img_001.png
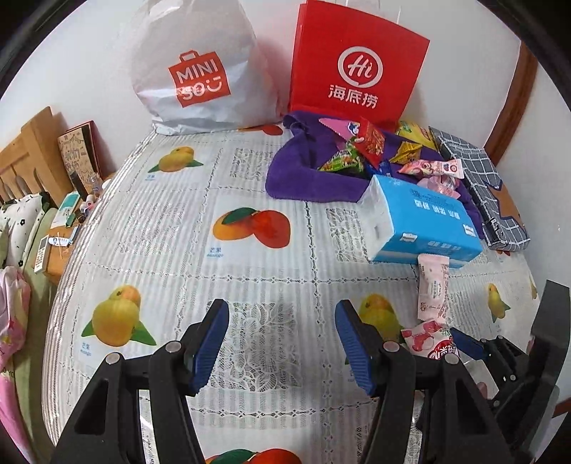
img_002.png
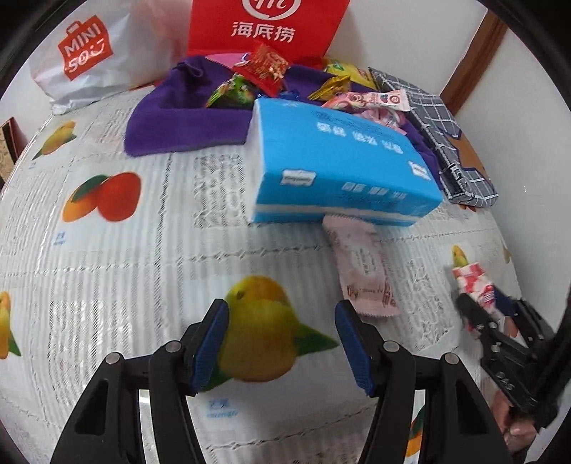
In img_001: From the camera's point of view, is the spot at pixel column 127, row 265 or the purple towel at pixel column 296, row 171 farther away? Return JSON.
{"estimate": "purple towel at pixel column 296, row 171"}
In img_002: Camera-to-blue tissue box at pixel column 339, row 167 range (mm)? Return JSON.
{"estimate_mm": 117}
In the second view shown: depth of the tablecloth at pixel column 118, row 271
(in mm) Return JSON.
{"estimate_mm": 113}
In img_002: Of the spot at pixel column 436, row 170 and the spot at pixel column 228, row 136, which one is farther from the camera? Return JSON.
{"estimate": "spot at pixel column 436, row 170"}
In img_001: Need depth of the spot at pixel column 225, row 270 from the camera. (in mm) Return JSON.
{"estimate_mm": 199}
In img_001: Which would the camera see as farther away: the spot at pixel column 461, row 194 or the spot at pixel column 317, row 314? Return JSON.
{"estimate": "spot at pixel column 461, row 194"}
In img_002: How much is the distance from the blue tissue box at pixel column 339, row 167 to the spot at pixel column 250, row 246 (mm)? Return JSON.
{"estimate_mm": 75}
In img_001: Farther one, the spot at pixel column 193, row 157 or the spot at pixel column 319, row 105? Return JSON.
{"estimate": "spot at pixel column 319, row 105"}
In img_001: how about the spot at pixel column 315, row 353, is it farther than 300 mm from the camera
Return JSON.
{"estimate": false}
